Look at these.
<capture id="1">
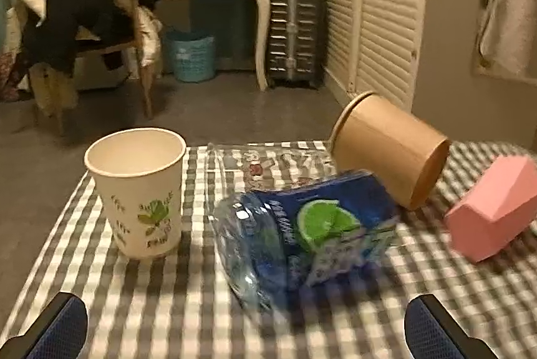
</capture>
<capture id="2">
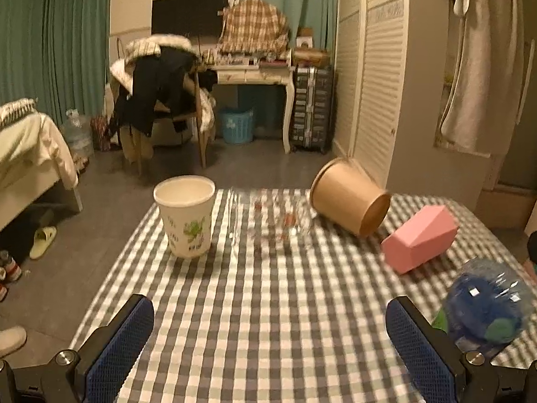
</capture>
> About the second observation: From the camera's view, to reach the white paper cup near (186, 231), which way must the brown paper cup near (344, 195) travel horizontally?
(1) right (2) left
2
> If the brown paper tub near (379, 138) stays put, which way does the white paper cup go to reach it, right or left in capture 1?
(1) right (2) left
1
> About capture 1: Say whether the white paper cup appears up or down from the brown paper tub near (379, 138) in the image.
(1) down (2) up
1
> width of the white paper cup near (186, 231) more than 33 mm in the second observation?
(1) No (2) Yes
2
